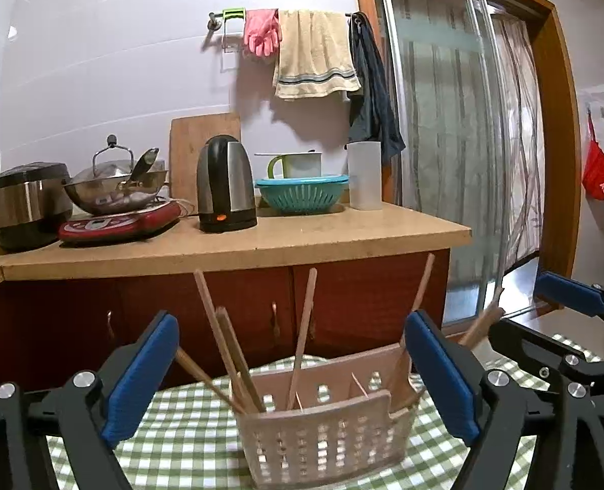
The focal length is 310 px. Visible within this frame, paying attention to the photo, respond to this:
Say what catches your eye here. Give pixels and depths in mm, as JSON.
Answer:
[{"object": "checked bench", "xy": [192, 487], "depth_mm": 261}, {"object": "chopstick-filled basket", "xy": [326, 436], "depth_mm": 242}]

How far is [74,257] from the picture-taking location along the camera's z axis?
1.798 feet

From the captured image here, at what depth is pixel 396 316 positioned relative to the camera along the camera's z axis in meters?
0.672

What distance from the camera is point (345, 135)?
1.109 metres

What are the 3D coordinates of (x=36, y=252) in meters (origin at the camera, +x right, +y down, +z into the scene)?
(-0.684, 0.030, 0.588)

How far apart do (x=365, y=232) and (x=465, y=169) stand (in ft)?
3.884

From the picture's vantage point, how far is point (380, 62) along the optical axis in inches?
38.21

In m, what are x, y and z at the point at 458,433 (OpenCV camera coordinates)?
(0.043, 0.051, 0.066)

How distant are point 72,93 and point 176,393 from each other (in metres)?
1.194

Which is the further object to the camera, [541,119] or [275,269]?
[541,119]

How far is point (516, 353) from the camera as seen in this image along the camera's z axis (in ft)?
0.375

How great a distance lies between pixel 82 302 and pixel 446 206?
1.612 metres

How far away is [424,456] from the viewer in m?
0.295

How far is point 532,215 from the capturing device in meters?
1.684

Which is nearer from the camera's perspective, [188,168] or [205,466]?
[205,466]

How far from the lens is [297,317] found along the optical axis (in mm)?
633

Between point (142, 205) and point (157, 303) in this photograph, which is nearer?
point (157, 303)

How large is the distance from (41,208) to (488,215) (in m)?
1.958
